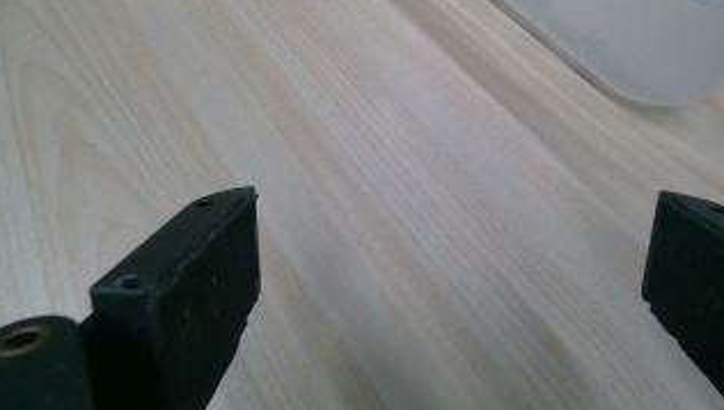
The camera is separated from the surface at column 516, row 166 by 14.6 cm.
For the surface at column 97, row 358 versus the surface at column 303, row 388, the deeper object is the surface at column 303, row 388.
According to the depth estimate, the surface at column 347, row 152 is 15.5 cm from the camera.
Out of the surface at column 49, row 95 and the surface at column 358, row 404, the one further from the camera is the surface at column 49, row 95.
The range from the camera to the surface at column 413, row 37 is 17.5 cm.
